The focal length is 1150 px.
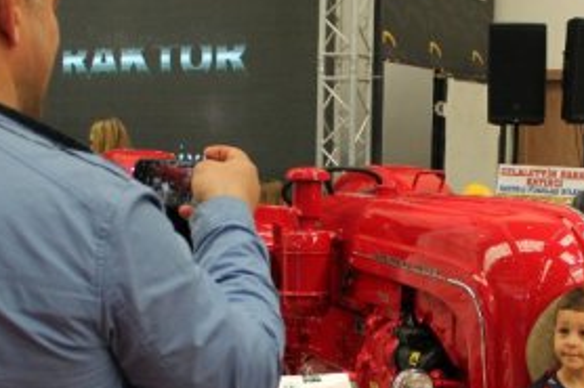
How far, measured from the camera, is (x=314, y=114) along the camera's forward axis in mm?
9076

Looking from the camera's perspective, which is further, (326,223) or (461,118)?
(461,118)

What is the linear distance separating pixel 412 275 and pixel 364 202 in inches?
23.1

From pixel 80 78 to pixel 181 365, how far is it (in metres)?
9.53

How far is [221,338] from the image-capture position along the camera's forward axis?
1081mm

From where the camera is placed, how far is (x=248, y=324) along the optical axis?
112cm

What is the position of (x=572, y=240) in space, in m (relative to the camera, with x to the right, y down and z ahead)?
(0.75, 0.12, 3.02)

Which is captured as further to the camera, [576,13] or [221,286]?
[576,13]

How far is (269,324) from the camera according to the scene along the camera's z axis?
1155 millimetres

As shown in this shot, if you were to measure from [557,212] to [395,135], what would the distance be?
19.8 ft

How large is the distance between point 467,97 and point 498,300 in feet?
23.6

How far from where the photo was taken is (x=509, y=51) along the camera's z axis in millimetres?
6578

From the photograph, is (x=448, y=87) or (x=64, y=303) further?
(x=448, y=87)

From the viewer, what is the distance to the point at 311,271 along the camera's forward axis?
154 inches

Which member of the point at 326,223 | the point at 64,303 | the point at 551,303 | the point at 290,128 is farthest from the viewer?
the point at 290,128

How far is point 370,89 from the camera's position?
28.2ft

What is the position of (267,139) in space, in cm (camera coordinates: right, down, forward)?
(-18, -43, 928)

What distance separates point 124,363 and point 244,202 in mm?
265

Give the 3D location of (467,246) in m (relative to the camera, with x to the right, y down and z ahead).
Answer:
(0.48, 0.14, 3.13)

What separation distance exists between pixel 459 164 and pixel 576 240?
698 cm

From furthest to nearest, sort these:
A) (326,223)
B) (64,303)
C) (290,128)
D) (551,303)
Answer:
1. (290,128)
2. (326,223)
3. (551,303)
4. (64,303)

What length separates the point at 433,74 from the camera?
9514 millimetres

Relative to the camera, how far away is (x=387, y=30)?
861 centimetres
